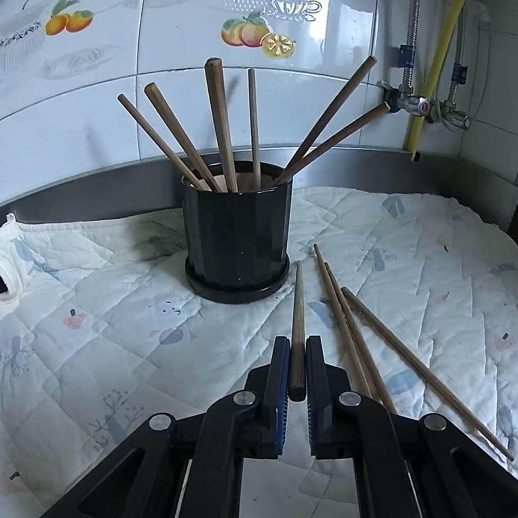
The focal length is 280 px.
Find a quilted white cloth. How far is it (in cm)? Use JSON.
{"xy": [100, 337], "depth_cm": 20.1}
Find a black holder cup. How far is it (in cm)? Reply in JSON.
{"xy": [238, 262], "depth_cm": 24.3}
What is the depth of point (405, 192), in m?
0.490
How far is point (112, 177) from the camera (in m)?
0.249
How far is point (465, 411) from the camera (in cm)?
17.3
